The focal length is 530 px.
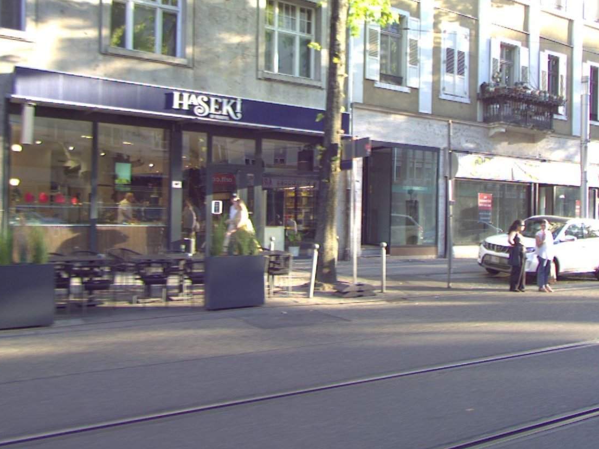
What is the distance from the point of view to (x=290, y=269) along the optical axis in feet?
40.3

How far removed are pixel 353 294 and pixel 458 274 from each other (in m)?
4.38

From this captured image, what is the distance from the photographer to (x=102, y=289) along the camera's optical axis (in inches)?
377

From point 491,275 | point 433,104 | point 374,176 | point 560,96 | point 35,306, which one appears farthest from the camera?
point 560,96

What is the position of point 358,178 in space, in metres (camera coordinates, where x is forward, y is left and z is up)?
(16.13, -1.76, 1.34)

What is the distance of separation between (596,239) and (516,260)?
4.25 metres

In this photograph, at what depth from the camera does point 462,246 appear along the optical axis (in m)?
18.5

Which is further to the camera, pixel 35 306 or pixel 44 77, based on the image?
pixel 44 77

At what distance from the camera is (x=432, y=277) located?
12.5 m

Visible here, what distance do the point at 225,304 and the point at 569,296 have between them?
6594 mm

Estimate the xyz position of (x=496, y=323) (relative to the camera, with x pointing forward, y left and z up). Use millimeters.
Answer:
(7658, -2772, -1335)

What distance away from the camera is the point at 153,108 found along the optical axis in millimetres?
11870

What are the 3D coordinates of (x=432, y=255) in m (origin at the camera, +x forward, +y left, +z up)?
(17.36, -4.27, -0.95)

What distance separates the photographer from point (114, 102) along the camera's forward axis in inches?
451

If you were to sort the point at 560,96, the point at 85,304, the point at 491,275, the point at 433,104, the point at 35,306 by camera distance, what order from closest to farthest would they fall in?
1. the point at 35,306
2. the point at 85,304
3. the point at 491,275
4. the point at 433,104
5. the point at 560,96

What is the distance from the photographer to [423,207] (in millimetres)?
18246

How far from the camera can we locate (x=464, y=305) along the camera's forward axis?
9.17m

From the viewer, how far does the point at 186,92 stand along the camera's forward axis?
1227 centimetres

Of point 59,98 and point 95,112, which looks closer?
point 59,98

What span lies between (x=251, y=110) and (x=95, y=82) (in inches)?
147

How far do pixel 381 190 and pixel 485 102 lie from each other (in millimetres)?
4737

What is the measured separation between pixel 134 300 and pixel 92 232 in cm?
438

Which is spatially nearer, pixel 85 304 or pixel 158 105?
pixel 85 304
